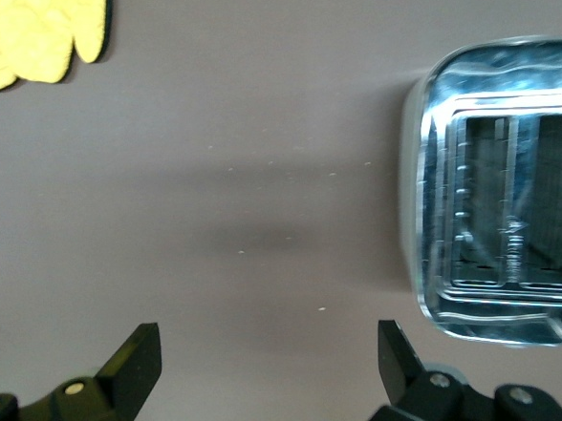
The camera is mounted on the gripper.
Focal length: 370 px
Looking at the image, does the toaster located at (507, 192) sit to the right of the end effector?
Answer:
yep
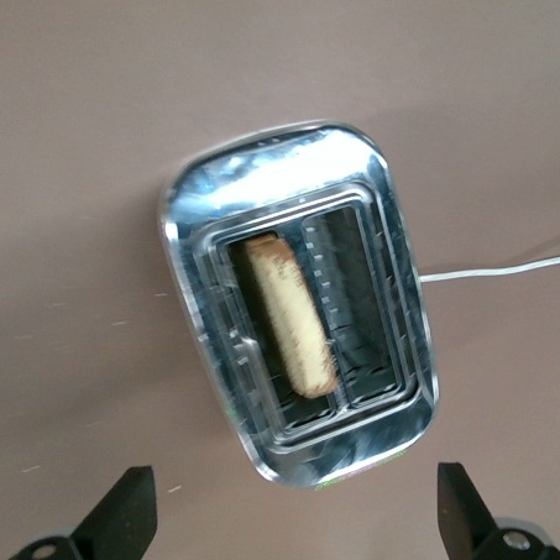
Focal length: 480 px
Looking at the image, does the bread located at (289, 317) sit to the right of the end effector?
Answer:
nope
